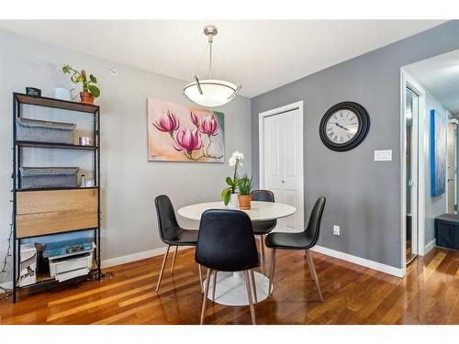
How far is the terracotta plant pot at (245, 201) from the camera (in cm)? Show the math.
Edge pixels: (244, 194), (244, 210)
Actual span ≈ 14.0 cm
Span in the image = 210 − 194 = 16 px
Focal length ≈ 220 px
Distance = focal length × actual span / span in the image = 220 × 14.0 / 16 = 192.5 cm
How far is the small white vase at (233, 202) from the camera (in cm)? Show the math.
Edge pixels: (232, 193), (232, 209)
Actual span ≈ 14.7 cm
Span in the image = 209 − 193 = 16 px
Distance = focal length × actual span / span in the image = 220 × 14.7 / 16 = 202.1 cm
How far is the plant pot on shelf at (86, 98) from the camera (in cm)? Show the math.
Edge pixels: (79, 98), (94, 98)
Actual span ≈ 14.3 cm
Span in the image = 94 − 79 = 15 px
Distance = focal length × actual span / span in the image = 220 × 14.3 / 15 = 209.7 cm
